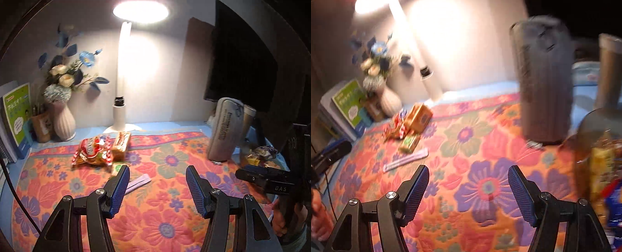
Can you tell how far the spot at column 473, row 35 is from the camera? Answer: 39.1 cm
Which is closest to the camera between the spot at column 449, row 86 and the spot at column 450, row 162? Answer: the spot at column 450, row 162
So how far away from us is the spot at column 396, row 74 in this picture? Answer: 51.5 cm
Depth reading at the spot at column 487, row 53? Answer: 43.0 cm
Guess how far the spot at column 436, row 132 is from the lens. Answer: 36.4 cm
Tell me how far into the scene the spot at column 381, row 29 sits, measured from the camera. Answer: 36.9 cm
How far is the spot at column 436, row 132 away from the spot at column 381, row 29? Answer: 46.1 cm
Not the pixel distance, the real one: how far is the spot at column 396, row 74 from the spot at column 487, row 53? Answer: 37.7 cm
